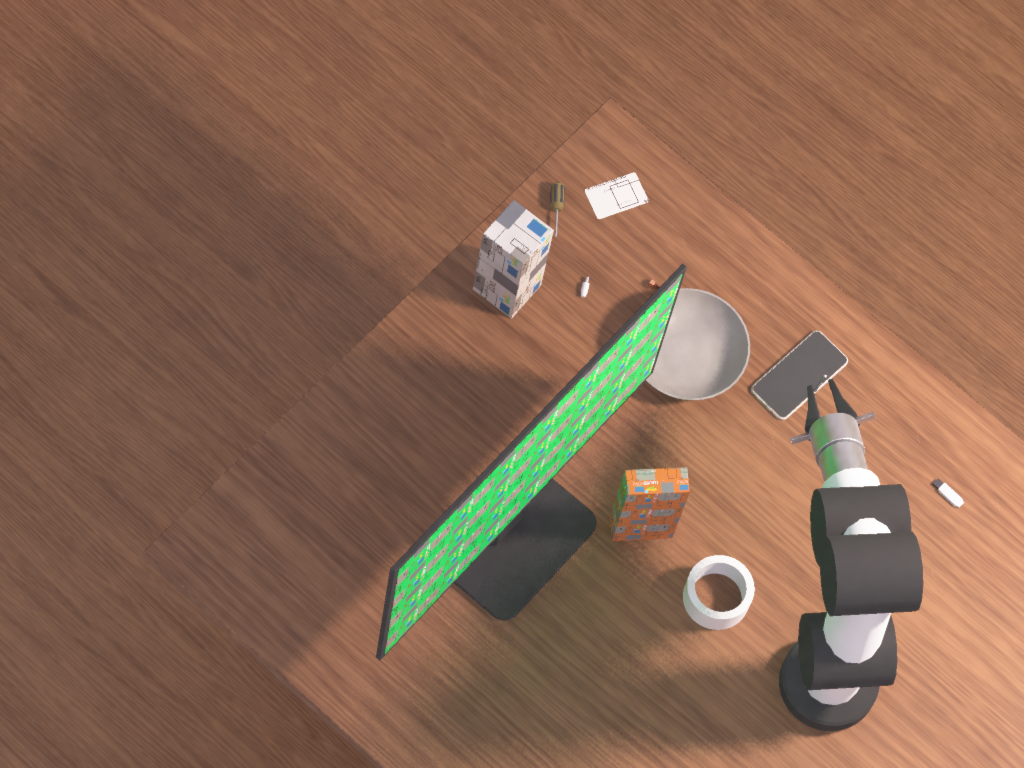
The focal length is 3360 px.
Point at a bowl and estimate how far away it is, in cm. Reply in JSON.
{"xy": [701, 348], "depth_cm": 505.8}
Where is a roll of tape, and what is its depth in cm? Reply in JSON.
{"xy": [729, 571], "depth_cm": 490.4}
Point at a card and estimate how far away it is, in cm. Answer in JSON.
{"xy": [616, 195], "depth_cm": 514.8}
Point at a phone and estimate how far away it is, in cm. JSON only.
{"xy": [798, 375], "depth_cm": 505.0}
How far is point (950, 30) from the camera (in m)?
6.215
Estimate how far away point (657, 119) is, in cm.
609.0
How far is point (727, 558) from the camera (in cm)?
488.3
